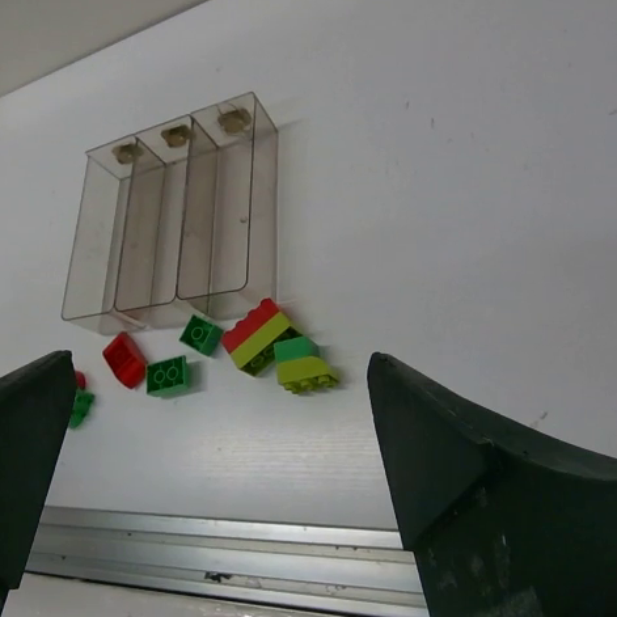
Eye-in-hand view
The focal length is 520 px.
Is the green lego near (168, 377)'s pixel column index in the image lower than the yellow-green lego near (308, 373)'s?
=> yes
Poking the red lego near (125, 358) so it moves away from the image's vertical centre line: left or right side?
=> right
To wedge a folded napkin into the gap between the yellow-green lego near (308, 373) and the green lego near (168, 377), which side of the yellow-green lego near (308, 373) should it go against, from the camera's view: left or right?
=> left
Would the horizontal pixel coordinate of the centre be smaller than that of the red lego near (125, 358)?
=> no
